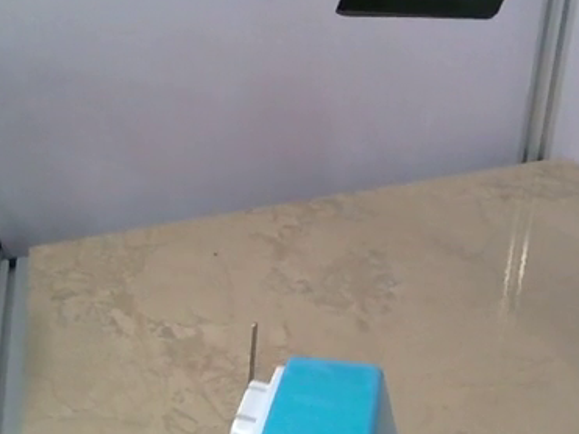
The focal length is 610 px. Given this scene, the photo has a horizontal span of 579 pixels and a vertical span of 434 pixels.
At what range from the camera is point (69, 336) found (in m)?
0.50

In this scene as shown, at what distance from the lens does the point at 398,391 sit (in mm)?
431

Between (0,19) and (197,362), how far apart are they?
1.324 ft

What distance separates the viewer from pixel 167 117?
0.70 m

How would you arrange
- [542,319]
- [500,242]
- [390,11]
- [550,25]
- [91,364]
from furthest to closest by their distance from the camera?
[550,25], [500,242], [542,319], [91,364], [390,11]

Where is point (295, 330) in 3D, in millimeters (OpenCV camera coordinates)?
(5, 94, 500)

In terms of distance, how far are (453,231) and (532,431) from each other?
296mm

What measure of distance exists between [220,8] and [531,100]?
0.45m

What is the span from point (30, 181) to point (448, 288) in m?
0.46

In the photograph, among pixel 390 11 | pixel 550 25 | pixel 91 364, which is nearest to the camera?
pixel 390 11

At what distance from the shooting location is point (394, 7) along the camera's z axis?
0.30 meters

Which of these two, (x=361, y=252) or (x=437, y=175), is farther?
(x=437, y=175)

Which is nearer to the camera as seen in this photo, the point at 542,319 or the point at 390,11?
the point at 390,11

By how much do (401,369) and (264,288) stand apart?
16.2 centimetres

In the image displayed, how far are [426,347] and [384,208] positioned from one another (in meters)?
0.27

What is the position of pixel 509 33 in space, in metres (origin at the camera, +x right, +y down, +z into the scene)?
(0.285, -0.236, 0.812)

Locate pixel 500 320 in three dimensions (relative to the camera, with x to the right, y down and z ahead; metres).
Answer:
(0.174, 0.086, 0.505)

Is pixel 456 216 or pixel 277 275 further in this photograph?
pixel 456 216

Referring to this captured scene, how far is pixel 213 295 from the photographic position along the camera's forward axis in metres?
0.55

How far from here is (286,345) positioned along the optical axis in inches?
19.00

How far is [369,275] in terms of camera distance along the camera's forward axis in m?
0.58

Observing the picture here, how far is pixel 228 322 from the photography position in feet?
1.69

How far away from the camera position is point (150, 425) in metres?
0.40
